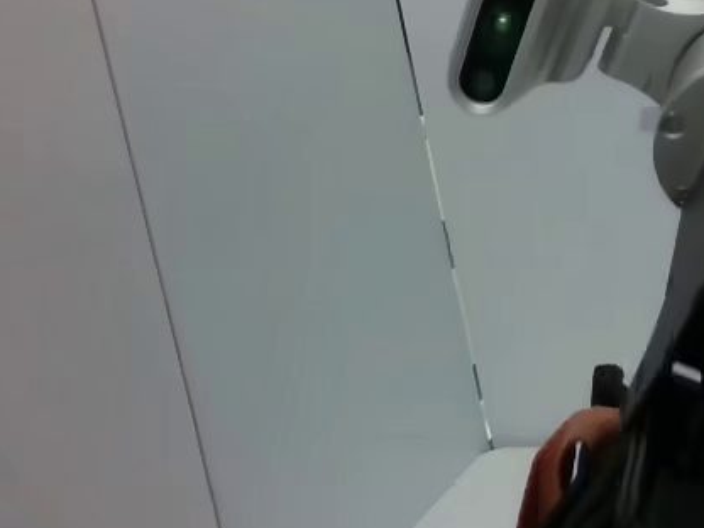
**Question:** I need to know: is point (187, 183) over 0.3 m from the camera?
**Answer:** Yes.

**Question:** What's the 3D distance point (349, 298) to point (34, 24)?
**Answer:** 0.338 m.

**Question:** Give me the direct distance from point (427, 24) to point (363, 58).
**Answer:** 0.096 m.

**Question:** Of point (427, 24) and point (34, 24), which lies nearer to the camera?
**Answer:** Point (34, 24).

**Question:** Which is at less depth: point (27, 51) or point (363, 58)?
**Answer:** Point (27, 51).

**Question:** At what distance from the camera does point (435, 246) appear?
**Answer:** 0.929 m.

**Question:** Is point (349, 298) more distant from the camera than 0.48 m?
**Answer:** Yes.

